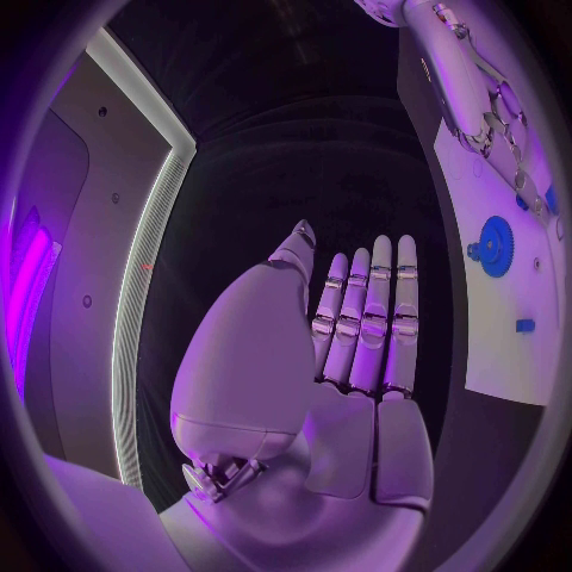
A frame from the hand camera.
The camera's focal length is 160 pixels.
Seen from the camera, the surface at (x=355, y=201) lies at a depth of 57.0 cm.
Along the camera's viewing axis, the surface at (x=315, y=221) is 61.2 cm out.
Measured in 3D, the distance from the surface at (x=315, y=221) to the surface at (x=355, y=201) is 17.2 cm.
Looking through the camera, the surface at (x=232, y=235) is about 75.8 cm away.
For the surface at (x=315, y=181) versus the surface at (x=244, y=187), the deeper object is the surface at (x=244, y=187).
